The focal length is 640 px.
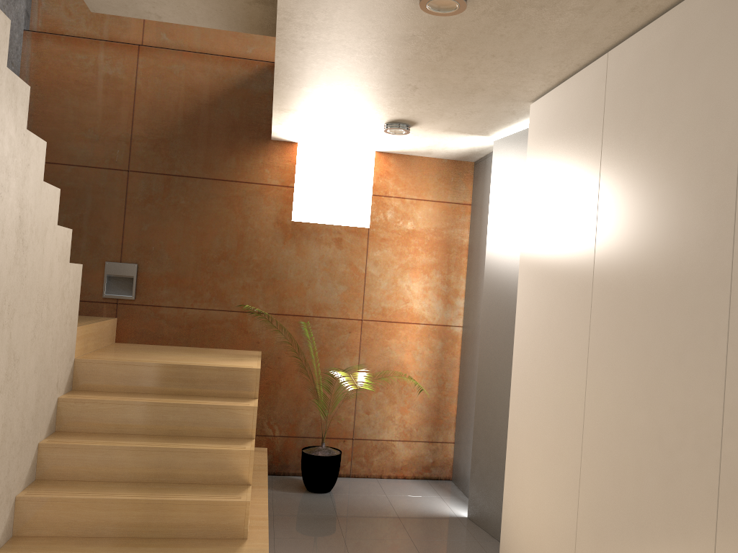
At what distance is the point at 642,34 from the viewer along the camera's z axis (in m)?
2.44

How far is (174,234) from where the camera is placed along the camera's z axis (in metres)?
4.71

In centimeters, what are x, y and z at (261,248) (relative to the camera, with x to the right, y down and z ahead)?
(-81, -21, 482)

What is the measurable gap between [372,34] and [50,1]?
10.6 feet

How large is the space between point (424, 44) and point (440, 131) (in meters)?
1.46

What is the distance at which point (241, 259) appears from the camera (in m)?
4.79

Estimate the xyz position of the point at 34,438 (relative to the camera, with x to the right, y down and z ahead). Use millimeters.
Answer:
(-1614, 784, 3082)

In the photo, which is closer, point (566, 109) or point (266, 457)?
point (566, 109)

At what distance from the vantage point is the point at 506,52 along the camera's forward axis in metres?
2.82

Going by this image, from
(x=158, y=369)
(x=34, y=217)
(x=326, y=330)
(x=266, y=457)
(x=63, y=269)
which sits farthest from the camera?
(x=326, y=330)

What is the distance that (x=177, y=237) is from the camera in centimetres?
471

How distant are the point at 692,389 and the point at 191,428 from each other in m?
2.54

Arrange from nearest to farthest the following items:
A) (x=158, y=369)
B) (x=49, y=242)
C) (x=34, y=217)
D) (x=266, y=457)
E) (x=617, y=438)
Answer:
1. (x=617, y=438)
2. (x=34, y=217)
3. (x=49, y=242)
4. (x=158, y=369)
5. (x=266, y=457)

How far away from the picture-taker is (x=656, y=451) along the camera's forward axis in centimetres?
215

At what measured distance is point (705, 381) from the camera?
6.38ft

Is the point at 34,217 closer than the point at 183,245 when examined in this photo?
Yes

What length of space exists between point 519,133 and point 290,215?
1.81 metres

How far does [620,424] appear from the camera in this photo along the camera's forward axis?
2376 mm

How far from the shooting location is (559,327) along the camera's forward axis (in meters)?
2.93

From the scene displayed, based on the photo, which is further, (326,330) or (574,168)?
(326,330)

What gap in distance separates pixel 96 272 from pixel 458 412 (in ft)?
9.52

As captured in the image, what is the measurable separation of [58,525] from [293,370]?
84.3 inches

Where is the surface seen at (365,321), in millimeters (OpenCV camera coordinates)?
(-31, 348, 4933)
